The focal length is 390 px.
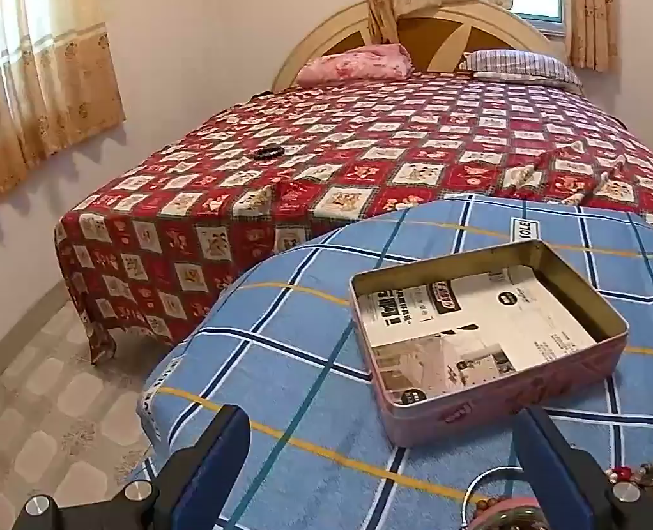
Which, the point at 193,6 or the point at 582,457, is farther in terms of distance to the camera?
the point at 193,6

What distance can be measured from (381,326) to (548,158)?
541 mm

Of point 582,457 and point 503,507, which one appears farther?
point 503,507

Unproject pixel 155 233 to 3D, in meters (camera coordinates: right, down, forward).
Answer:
(-0.370, -0.074, 0.793)

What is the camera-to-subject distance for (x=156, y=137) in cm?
222.5

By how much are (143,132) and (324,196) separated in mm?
1979

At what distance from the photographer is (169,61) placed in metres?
2.17

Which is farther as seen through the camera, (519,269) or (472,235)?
(472,235)

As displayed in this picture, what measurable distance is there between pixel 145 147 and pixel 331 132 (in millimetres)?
1638

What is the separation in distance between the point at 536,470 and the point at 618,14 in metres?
2.61

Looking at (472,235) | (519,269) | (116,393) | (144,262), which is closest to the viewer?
(519,269)

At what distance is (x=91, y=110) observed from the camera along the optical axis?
1674 mm

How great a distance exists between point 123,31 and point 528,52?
2.25m

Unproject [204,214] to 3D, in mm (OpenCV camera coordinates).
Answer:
(-230, -96, 713)

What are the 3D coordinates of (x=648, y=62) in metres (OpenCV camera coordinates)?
(1.818, -1.292, 1.509)

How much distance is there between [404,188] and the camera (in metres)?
0.61

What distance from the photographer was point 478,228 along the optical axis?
17.70 inches

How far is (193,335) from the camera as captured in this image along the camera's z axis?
1.276ft

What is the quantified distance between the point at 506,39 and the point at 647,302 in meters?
2.17

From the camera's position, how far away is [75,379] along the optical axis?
48.35 inches

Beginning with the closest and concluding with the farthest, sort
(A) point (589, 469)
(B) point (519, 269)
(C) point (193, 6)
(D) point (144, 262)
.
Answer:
(A) point (589, 469) < (B) point (519, 269) < (D) point (144, 262) < (C) point (193, 6)

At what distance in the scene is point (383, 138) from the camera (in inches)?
34.61

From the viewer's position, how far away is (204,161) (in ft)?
3.28
